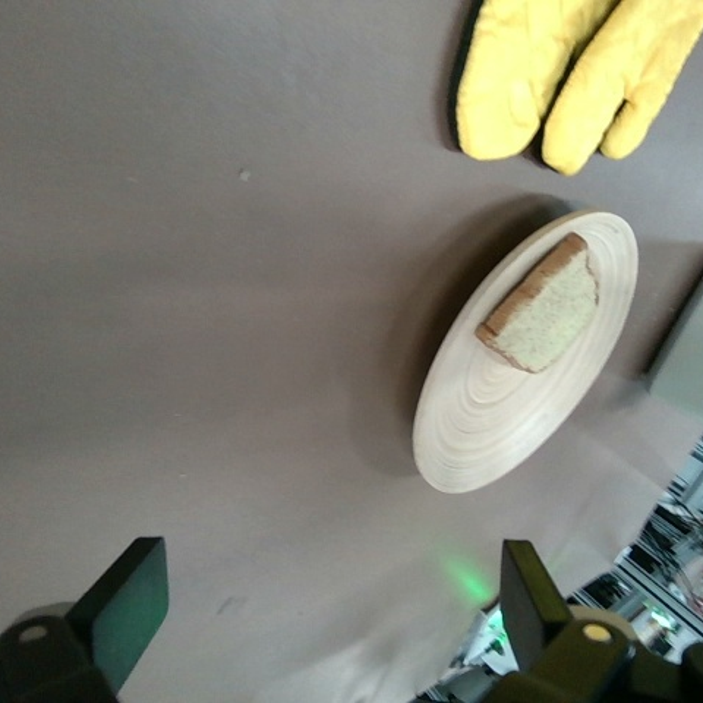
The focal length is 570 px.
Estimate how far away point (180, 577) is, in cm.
43.7
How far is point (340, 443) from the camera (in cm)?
47.8
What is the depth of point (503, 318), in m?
0.464
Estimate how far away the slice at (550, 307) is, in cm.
48.8
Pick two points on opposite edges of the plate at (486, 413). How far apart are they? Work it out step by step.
Real span: about 28.6 cm
Edge pixels: (430, 484), (618, 217)
Span in pixels = sqrt((618 - 430)^2 + (484 - 217)^2) = 327 px
